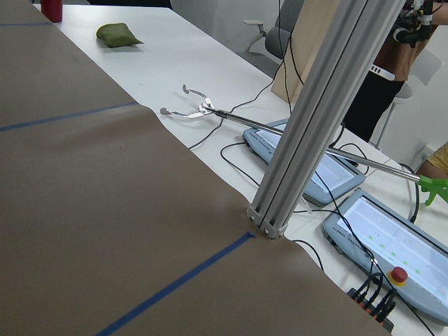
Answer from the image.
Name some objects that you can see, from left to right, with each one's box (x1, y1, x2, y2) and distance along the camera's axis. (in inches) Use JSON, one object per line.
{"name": "green beanbag", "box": [96, 23, 143, 47], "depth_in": 47.2}
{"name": "white chair", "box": [375, 49, 444, 149], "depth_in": 74.8}

